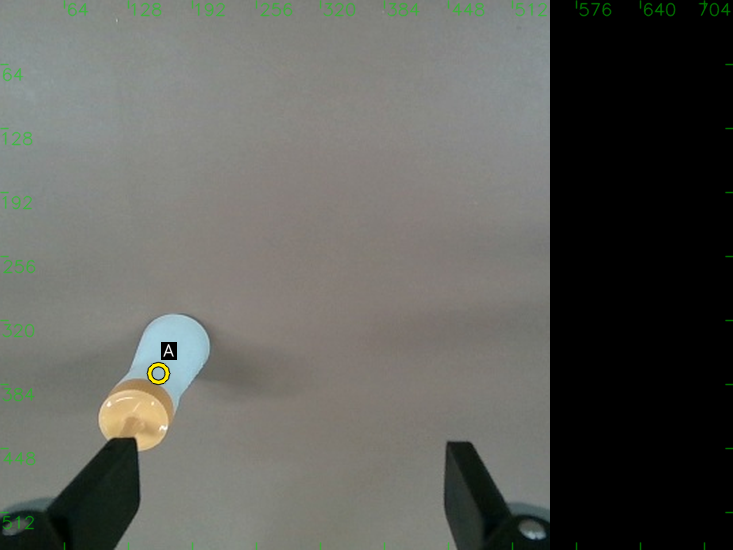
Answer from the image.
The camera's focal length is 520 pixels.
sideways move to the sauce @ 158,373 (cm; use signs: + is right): -13
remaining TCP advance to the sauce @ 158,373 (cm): 26
